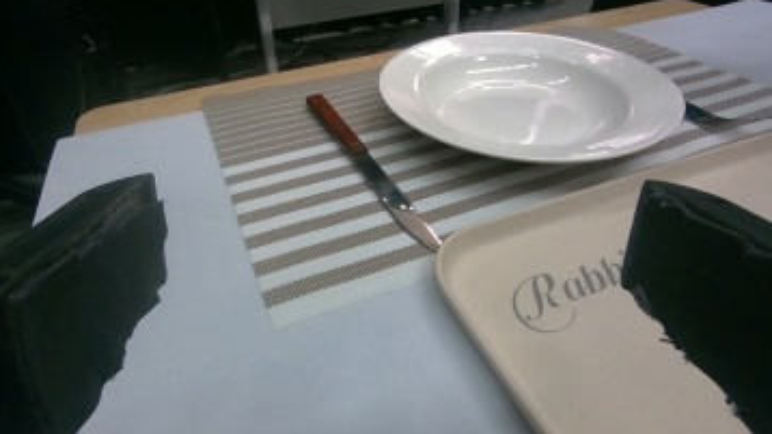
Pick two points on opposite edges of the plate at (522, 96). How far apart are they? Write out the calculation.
Physical size ≈ 20.5 cm
Edges: (382, 97), (680, 97)
Size in pixels = 680 − 382 = 298 px
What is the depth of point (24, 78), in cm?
117.9
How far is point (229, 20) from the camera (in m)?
2.133
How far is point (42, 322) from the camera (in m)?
0.060
